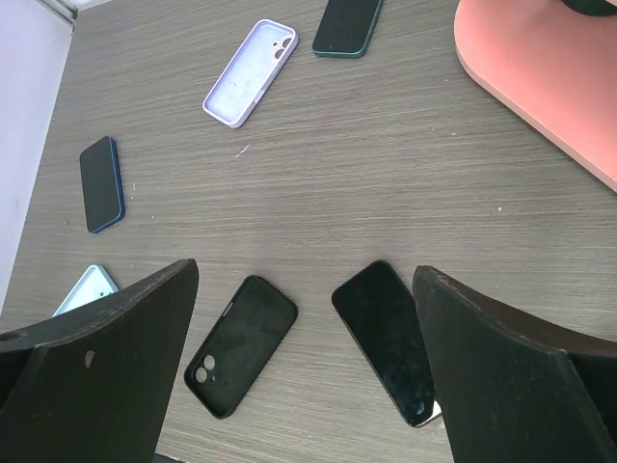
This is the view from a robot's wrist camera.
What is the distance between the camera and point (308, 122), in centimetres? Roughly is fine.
about 46 centimetres
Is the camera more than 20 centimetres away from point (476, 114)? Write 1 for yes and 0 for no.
1
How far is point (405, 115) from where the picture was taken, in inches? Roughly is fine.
about 16 inches
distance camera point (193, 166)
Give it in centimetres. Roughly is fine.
about 51 centimetres
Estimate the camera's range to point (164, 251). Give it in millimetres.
about 499 millimetres
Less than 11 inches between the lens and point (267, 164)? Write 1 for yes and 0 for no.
0
